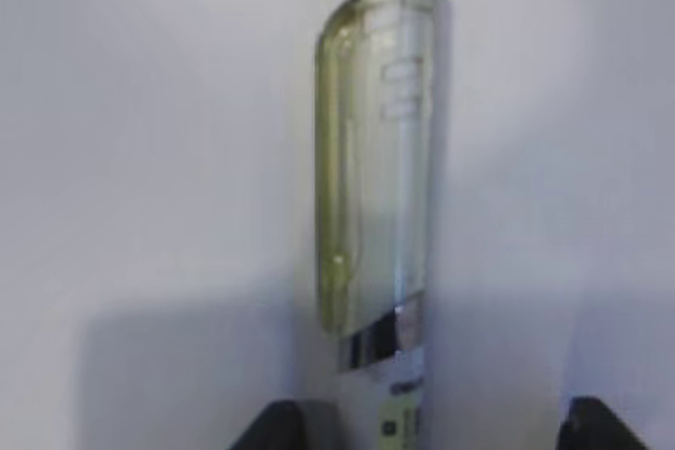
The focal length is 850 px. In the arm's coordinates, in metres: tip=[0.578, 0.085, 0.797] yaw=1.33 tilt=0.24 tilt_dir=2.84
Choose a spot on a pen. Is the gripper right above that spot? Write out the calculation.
Pen: pixel (378, 299)
Going straight down, the gripper lands at: (427, 425)
Offset right in the picture ≈ -0.007 m
Offset up in the picture ≈ 0.019 m
Picture right, in the arm's axes = (cos(yaw), sin(yaw)) = (cos(1.33), sin(1.33)) = (0.238, 0.971)
Picture up, in the arm's axes = (-sin(yaw), cos(yaw)) = (-0.971, 0.238)
Move = offset right × picture right + offset up × picture up = -0.007 × (0.238, 0.971) + 0.019 × (-0.971, 0.238) = (-0.020, -0.002) m
Target = tip + move = (0.578, 0.085) + (-0.020, -0.002) = (0.558, 0.083) m
Length of the move = √((-0.020)² + (-0.002)²) = 0.02010 m
Lined up (within 0.02 m)? 0.02010 ≥ 0.02, so no
